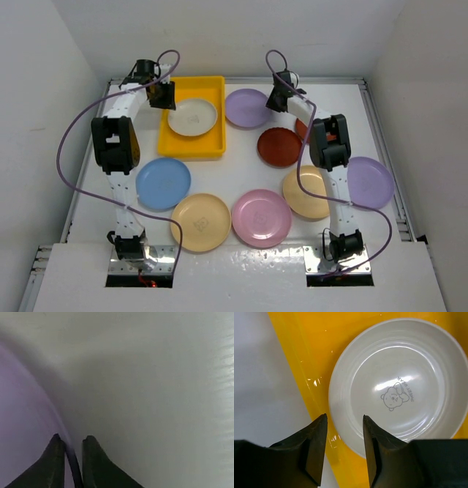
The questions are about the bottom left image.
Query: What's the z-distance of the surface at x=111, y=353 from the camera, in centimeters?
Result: 14.9 centimeters.
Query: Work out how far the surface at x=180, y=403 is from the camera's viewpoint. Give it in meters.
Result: 0.146 meters.
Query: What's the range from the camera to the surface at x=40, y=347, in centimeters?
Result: 15.6 centimeters.
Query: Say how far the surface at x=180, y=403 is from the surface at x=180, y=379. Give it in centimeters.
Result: 1.1 centimeters.
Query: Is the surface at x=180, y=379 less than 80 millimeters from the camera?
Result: No.
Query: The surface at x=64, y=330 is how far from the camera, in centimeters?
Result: 15.2 centimeters.
